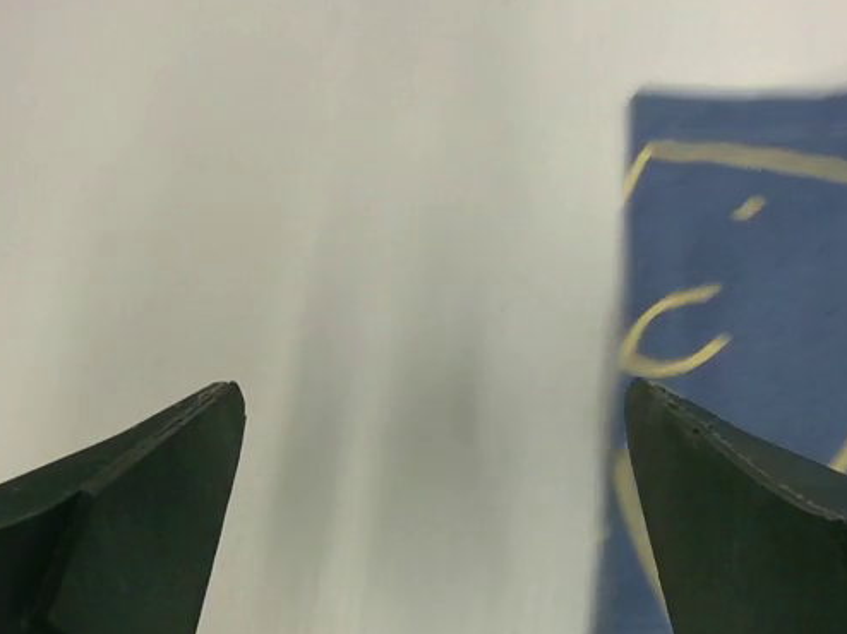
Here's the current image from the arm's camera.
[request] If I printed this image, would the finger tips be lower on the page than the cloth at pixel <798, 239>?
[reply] yes
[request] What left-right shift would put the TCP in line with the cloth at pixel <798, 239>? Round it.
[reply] right 14 centimetres
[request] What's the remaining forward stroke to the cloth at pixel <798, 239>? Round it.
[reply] 10 centimetres
